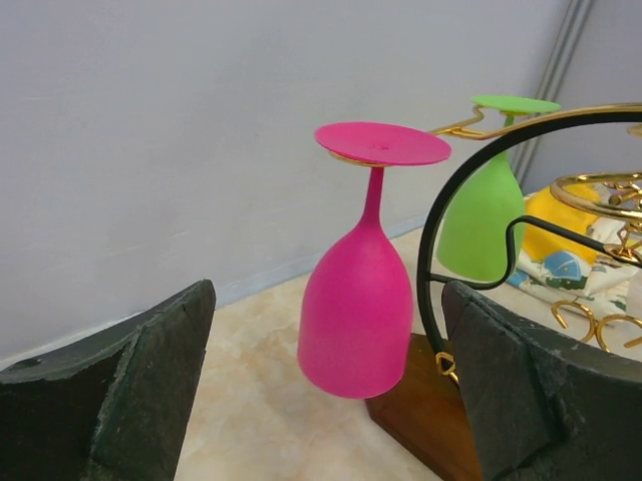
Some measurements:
For this image, determine the depth of the stem at (x=375, y=185).
22.4 cm.
In the left-right direction, how far is the stem at (x=375, y=185) from the fingers?
2.6 cm to the right.
